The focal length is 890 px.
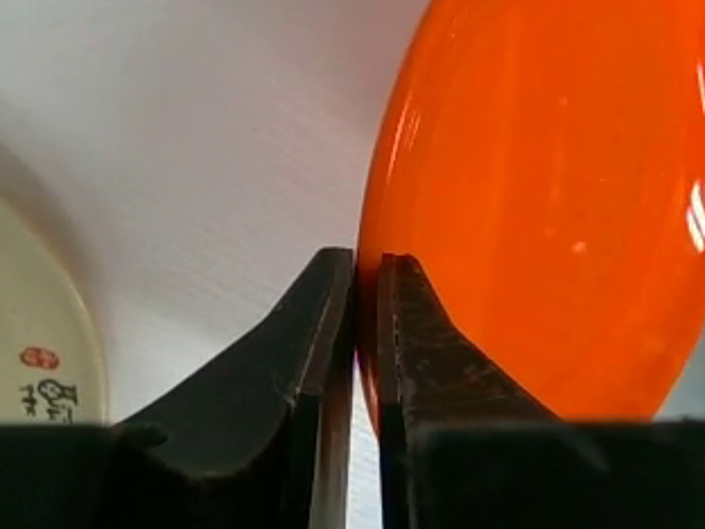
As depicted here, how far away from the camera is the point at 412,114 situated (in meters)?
0.134

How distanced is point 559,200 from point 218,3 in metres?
0.115

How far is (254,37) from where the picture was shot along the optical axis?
0.831ft

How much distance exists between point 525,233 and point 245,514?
0.500ft

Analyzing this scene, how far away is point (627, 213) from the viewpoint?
216mm

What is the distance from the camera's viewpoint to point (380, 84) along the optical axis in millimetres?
263

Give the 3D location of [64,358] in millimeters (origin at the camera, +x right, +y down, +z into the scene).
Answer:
(-86, 27, 273)

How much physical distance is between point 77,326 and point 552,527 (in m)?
0.254

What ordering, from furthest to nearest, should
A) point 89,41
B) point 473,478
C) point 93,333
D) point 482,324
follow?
point 93,333 > point 89,41 > point 482,324 > point 473,478

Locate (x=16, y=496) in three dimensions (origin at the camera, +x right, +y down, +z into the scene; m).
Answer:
(-0.013, 0.009, 0.035)

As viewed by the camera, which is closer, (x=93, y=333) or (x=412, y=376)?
(x=412, y=376)

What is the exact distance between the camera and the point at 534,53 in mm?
179

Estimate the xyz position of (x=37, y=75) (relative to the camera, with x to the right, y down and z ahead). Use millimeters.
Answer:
(-89, -53, 249)

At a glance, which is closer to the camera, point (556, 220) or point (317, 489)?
point (317, 489)

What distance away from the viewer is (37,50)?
247mm

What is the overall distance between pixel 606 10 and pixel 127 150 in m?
0.143

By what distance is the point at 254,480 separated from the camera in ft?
0.189

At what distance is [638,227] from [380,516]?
187 millimetres

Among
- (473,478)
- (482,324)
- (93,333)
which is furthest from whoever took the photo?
(93,333)

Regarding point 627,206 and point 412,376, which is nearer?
point 412,376

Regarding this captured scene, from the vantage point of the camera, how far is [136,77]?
25.3 cm

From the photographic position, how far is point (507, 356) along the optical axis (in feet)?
0.668

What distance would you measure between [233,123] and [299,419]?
0.189 m
